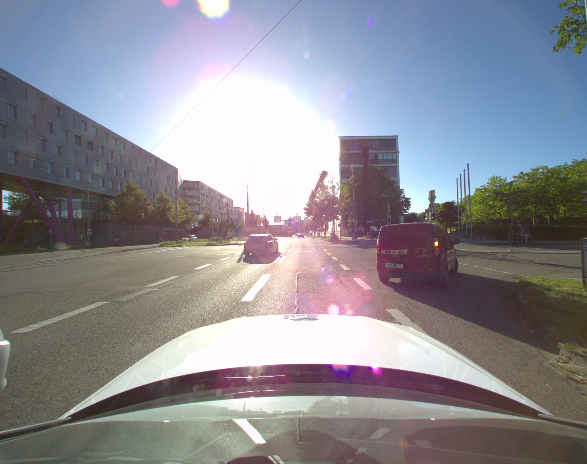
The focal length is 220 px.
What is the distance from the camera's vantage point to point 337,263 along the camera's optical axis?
35.3 feet

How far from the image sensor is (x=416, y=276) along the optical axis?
17.8 ft

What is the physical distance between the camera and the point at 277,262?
36.8 ft

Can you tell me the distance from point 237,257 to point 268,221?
55579mm

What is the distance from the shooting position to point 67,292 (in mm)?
5940

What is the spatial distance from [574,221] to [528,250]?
3101 inches

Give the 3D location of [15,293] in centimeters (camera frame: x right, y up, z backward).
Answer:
(-766, -167, -596)

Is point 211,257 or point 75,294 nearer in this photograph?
point 75,294

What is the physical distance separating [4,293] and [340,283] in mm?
9215

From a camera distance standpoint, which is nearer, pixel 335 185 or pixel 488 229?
pixel 488 229

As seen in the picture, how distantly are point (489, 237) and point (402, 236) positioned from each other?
28448 millimetres

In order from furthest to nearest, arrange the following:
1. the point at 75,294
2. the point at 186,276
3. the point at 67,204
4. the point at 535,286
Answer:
the point at 67,204 → the point at 186,276 → the point at 75,294 → the point at 535,286

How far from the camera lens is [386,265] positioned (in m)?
5.98

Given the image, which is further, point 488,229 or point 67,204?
point 67,204

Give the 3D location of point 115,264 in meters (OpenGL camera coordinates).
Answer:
(-9.54, -1.73, -11.50)

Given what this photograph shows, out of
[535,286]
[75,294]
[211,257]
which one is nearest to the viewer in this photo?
[535,286]

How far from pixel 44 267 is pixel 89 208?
54.3m

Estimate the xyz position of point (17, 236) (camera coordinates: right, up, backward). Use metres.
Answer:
(-62.82, -1.29, -49.32)

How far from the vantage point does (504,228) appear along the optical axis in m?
24.7

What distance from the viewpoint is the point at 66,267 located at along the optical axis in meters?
10.5

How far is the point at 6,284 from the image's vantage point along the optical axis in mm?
6988

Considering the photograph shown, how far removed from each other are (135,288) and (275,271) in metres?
4.48

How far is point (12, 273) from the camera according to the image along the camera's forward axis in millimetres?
8782
